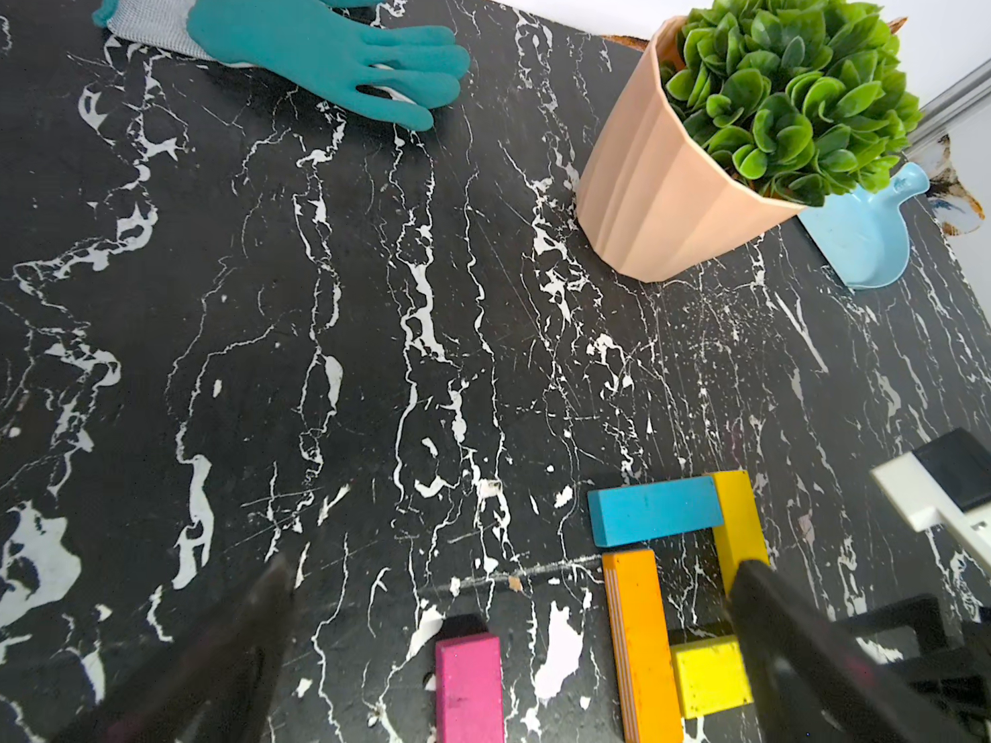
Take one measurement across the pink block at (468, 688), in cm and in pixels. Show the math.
Actual size ≈ 3.1 cm
Opposite edges: (436, 690), (501, 687)
Size in the image = √((501 − 436)² + (690 − 687)²) = 65 px
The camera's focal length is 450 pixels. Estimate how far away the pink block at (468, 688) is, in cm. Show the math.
Depth = focal length × actual size / size in the image = 450 × 3.1 / 65 = 21.5 cm
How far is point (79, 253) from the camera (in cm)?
22.4
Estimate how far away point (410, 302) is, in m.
0.280
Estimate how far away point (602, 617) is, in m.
0.256
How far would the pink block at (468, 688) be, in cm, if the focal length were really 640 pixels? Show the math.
Depth = focal length × actual size / size in the image = 640 × 3.1 / 65 = 30.5 cm
